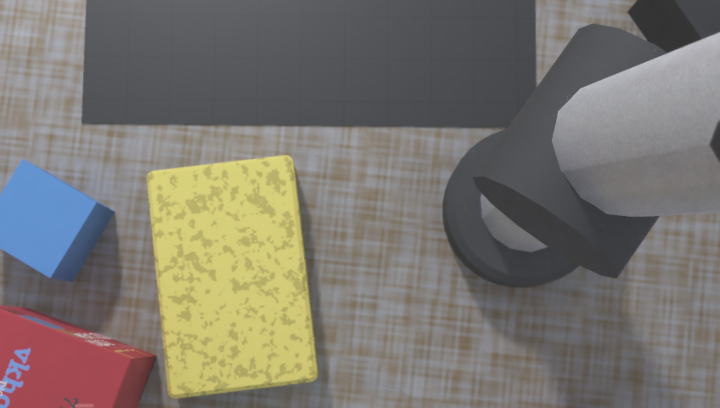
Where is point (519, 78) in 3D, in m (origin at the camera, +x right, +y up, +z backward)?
(0.085, 0.067, -0.598)

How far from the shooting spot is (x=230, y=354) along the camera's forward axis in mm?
553

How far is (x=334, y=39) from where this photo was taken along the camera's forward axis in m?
0.600

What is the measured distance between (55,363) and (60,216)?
7.4 centimetres

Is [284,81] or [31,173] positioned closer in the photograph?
[31,173]

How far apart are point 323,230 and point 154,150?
10.0 cm

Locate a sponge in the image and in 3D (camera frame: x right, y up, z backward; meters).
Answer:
[232,276], at (-0.064, -0.036, -0.557)

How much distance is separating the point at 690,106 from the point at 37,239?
0.371 metres

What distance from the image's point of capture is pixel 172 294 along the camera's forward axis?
1.824 ft

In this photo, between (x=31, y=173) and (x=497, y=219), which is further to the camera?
(x=31, y=173)

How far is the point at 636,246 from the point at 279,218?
0.224 metres

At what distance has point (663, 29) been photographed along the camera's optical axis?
22.56 inches

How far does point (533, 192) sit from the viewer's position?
0.365m

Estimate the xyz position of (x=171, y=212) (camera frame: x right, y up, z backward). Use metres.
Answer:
(-0.095, -0.004, -0.561)

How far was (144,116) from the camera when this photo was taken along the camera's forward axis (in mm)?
595

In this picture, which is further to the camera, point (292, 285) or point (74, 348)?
point (292, 285)

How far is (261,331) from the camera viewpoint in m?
0.554

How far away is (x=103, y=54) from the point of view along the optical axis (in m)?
0.598
